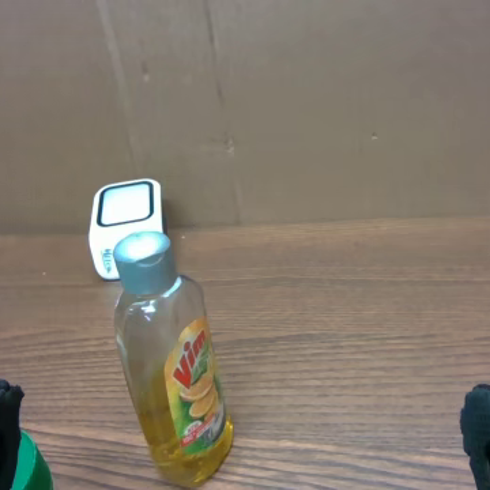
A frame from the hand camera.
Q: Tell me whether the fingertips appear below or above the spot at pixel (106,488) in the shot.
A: Above
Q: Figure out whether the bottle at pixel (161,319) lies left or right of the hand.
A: left
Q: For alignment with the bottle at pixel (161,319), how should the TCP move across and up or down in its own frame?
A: Left 50 millimeters, down 66 millimeters
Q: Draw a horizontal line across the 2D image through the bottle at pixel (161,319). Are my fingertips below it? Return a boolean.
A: True
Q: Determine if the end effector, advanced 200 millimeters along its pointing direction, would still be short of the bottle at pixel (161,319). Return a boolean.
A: False
